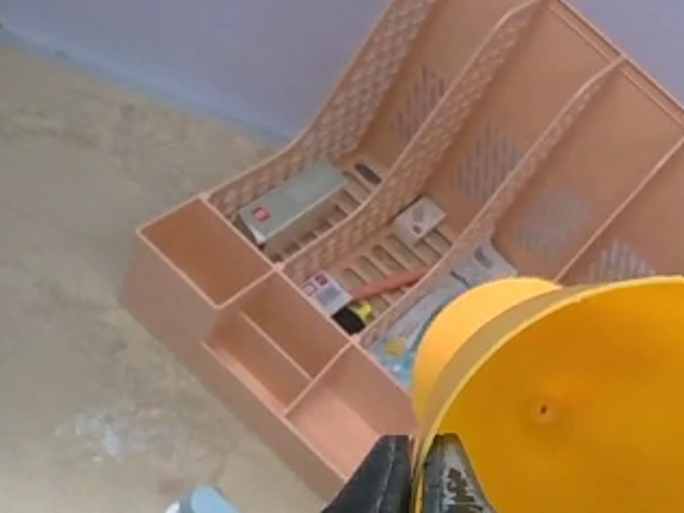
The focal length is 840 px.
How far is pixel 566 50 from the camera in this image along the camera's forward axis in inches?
27.27

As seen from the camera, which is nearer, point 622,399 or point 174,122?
point 622,399

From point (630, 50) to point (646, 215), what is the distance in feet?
0.540

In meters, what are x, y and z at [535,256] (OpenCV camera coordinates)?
(0.189, 0.000, 0.805)

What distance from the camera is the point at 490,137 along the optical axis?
780 mm

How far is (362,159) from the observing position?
2.806 feet

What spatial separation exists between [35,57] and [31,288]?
257 millimetres

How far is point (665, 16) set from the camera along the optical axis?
734mm

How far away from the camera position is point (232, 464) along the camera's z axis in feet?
2.091

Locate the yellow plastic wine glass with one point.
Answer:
(674, 459)

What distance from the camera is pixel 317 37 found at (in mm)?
806

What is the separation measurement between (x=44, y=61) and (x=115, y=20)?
7.4 centimetres

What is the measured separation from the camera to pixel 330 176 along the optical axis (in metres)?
0.773

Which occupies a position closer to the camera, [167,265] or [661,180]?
[167,265]

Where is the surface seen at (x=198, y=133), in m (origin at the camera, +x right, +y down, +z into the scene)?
(-0.133, -0.115, 0.834)

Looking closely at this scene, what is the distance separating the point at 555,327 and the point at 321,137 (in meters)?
0.595

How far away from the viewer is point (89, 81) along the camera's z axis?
82.8 centimetres

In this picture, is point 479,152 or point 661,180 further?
point 479,152
